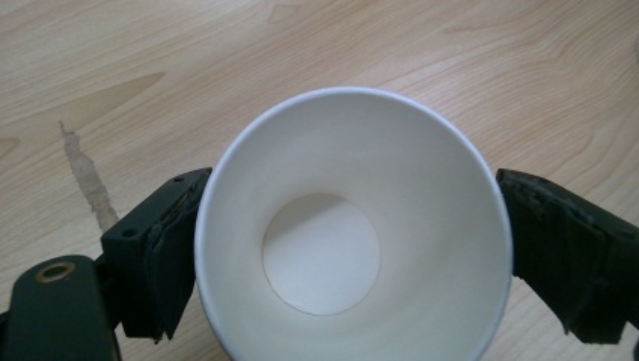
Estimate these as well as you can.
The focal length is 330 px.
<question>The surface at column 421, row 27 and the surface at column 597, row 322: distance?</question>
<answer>about 17.2 cm</answer>
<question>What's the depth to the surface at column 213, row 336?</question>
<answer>about 13.5 cm</answer>
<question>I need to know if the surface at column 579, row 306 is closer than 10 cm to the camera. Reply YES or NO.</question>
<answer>YES</answer>
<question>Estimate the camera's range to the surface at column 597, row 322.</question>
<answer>about 6.3 cm</answer>
